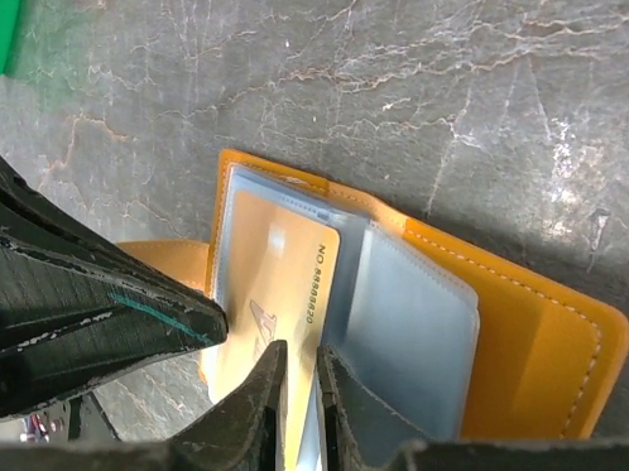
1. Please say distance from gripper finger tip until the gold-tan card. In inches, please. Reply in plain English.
Measured at the fingertips, my distance to the gold-tan card is 1.3 in.
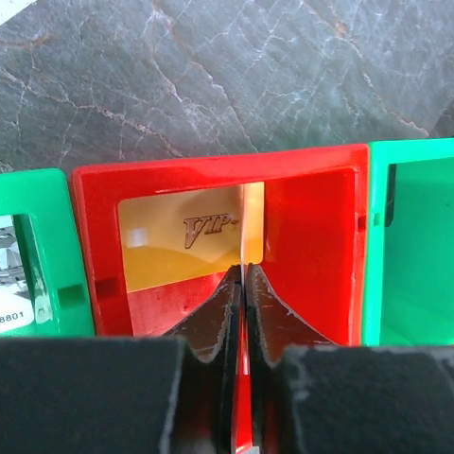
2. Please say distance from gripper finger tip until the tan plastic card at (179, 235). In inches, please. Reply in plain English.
Measured at the fingertips, my distance to the tan plastic card at (179, 235) is 2.1 in.
